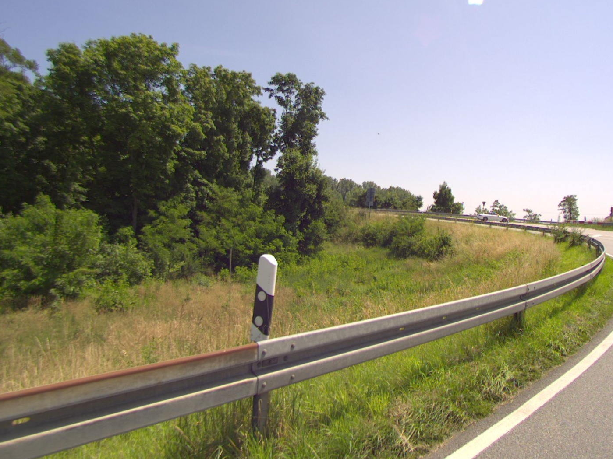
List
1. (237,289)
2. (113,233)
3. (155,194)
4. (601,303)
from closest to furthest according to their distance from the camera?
(601,303), (237,289), (113,233), (155,194)

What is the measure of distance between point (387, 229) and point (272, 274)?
23295 millimetres

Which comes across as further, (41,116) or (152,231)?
(41,116)

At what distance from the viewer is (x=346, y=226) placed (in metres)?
65.5

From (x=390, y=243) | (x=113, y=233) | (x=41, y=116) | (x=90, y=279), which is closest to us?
(x=90, y=279)

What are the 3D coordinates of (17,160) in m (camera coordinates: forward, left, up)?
(36.11, 23.20, 5.35)

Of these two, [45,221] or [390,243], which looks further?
[390,243]

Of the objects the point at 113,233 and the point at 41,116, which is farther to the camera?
the point at 41,116

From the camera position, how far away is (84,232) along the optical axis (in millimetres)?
22340

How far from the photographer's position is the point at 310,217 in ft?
131

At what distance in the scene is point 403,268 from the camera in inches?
1499

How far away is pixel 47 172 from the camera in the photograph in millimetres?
38934

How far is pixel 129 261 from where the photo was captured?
25.0 metres

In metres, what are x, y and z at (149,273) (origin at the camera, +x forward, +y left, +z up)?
(27.53, 9.69, -2.61)

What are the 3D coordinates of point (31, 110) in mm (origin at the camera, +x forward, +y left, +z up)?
(39593, 24236, 10177)

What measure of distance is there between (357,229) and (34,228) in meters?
44.1

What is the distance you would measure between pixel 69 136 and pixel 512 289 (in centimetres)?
3379

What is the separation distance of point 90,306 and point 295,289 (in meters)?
11.5

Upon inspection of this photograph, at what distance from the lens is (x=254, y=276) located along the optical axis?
30.2 m

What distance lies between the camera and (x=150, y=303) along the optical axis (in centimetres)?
2258

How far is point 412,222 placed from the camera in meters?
49.8

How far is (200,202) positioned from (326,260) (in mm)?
11904

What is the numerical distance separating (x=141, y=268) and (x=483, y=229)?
2866 cm
